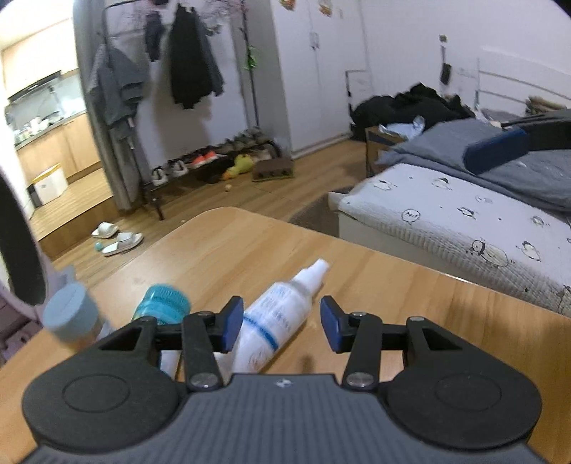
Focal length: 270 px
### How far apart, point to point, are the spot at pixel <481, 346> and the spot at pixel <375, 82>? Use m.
2.70 m or so.

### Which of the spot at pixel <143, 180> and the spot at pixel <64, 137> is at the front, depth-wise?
The spot at pixel <143, 180> is closer to the camera.

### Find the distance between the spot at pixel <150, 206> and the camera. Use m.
Approximately 1.70 m.

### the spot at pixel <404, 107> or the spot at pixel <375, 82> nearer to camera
The spot at pixel <404, 107> sits closer.

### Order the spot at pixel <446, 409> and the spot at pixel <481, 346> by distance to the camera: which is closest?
The spot at pixel <446, 409> is closest.

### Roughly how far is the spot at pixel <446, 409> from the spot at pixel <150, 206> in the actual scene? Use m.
1.94 m

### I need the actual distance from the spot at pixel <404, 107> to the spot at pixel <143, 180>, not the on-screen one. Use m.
It's about 1.60 m.

